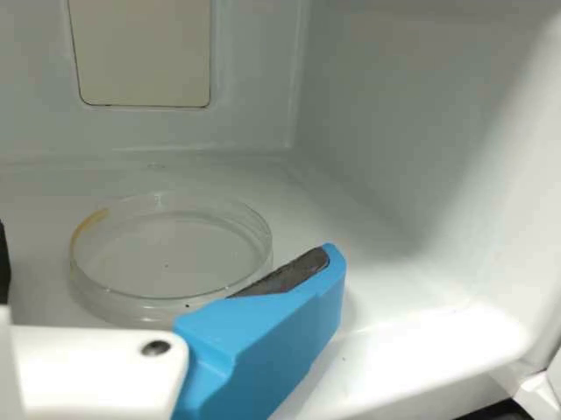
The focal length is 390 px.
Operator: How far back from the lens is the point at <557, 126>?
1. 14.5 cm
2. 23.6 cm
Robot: 1
